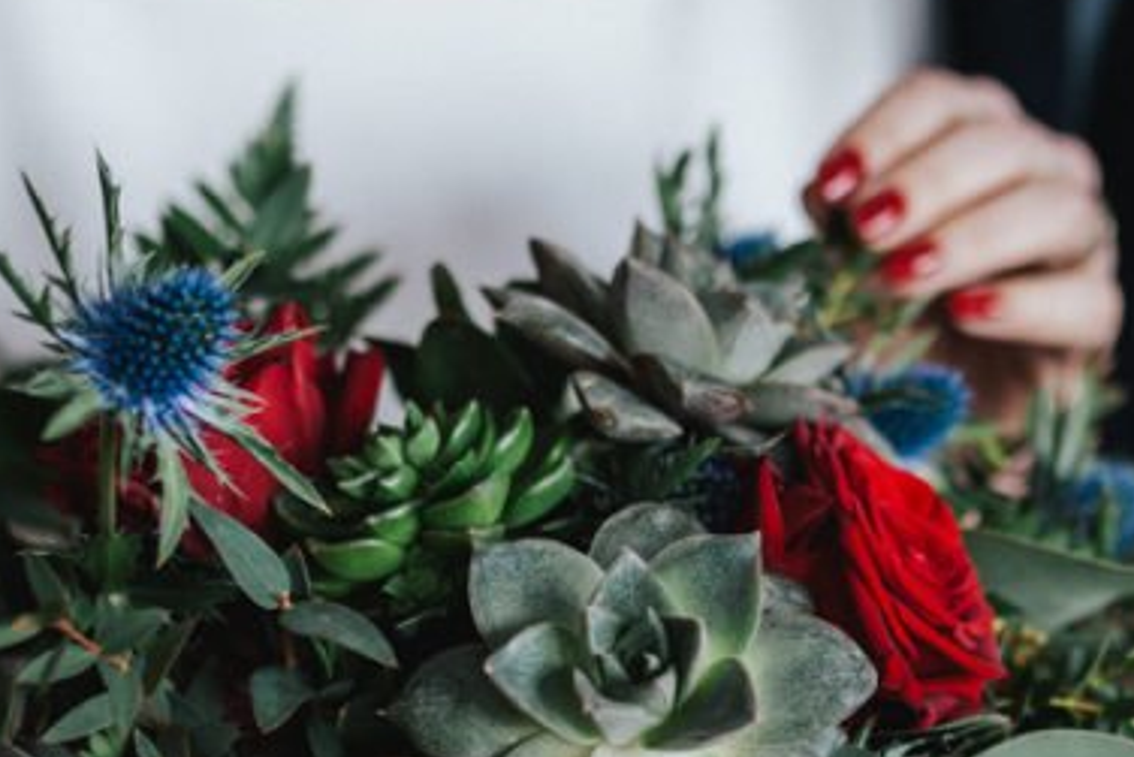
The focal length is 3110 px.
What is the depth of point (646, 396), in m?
0.81
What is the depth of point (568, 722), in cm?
75.0
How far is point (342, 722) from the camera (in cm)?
78.5
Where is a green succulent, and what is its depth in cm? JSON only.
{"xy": [643, 698], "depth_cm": 74.6}
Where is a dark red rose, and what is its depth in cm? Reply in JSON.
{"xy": [281, 414], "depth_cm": 79.7}
